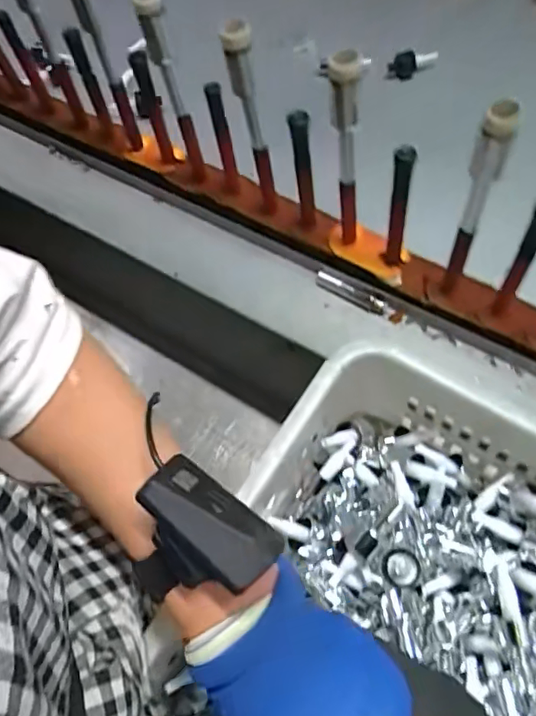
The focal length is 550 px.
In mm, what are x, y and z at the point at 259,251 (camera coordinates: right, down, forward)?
(-9, -123, 644)

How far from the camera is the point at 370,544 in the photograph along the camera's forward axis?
435mm

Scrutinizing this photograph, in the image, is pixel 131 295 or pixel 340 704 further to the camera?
pixel 131 295

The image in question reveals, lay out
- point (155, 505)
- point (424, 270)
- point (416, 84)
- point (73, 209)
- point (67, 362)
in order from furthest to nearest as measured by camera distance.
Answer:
point (416, 84) > point (73, 209) > point (424, 270) > point (67, 362) > point (155, 505)

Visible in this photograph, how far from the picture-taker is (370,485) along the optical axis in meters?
0.496

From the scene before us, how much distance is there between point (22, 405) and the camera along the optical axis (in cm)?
29.4

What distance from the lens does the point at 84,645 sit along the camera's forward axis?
290 mm

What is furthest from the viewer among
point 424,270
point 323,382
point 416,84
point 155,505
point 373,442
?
point 416,84

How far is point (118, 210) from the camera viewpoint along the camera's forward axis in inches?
27.06

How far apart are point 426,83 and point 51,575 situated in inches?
32.14

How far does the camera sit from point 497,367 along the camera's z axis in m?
0.551

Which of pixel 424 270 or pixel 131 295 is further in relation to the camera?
pixel 131 295

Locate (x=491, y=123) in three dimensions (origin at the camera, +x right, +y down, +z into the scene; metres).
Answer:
(0.156, -0.163, 0.385)

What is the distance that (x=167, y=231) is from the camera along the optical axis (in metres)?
0.673

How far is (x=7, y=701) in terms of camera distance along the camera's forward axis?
15.8cm

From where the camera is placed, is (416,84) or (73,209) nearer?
(73,209)

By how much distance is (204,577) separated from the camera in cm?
26.8

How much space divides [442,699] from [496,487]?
20.9 centimetres

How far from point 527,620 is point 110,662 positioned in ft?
0.949

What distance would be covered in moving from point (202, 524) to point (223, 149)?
0.494 meters

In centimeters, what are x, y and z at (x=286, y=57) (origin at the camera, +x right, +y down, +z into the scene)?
(2.9, -46.3, 85.5)

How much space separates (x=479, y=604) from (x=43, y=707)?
0.341m

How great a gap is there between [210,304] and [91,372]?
36.7 centimetres
